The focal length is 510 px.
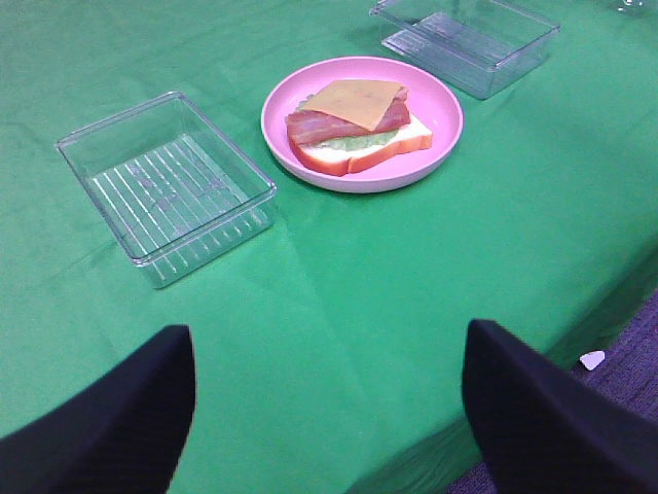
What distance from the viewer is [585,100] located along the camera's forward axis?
1.934 feet

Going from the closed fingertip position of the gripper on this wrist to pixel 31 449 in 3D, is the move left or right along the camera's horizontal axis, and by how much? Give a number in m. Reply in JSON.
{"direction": "left", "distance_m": 0.040}

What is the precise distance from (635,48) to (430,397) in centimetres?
55.7

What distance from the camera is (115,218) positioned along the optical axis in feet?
1.590

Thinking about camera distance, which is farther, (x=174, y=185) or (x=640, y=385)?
(x=640, y=385)

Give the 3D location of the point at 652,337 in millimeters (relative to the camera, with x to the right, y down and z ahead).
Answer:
(736, 255, 1159)

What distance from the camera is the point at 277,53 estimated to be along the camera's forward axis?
0.672m

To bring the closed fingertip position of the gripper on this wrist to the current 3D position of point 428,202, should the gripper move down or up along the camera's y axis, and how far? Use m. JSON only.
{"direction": "up", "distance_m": 0.053}

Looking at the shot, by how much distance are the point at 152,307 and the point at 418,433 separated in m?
0.231

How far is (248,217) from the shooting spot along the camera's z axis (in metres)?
0.444

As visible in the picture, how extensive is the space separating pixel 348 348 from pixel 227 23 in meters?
0.533

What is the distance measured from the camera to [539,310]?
0.413m

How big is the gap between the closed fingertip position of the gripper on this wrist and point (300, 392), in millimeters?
266

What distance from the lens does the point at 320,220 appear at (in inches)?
18.80

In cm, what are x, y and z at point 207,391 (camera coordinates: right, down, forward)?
(-8.7, 12.2, 37.2)

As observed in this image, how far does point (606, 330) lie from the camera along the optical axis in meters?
0.517

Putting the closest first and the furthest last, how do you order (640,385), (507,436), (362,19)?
(507,436) → (362,19) → (640,385)

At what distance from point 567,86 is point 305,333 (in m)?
0.441

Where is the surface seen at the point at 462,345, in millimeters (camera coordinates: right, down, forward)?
(104, 93, 392)

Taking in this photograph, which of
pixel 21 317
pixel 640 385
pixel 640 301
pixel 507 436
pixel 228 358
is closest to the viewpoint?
pixel 507 436

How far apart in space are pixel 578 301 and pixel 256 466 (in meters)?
0.286

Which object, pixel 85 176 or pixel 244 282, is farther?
pixel 85 176

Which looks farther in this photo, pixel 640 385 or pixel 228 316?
pixel 640 385

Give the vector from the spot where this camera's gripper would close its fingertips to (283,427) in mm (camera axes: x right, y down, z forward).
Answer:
(-30, 109, 234)

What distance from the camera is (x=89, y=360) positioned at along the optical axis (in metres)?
0.391

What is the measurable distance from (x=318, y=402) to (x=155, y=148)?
0.332 metres

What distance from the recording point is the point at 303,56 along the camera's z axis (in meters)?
0.666
